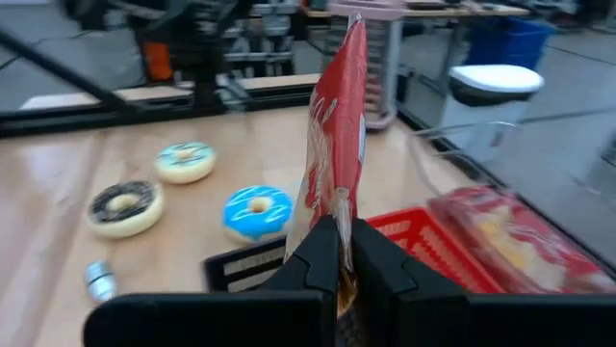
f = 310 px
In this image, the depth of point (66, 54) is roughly 308 cm.
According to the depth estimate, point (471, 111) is 166 cm from the camera.
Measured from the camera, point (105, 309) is 4 cm away.
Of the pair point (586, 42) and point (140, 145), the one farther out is point (586, 42).
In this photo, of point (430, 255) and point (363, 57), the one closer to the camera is point (363, 57).
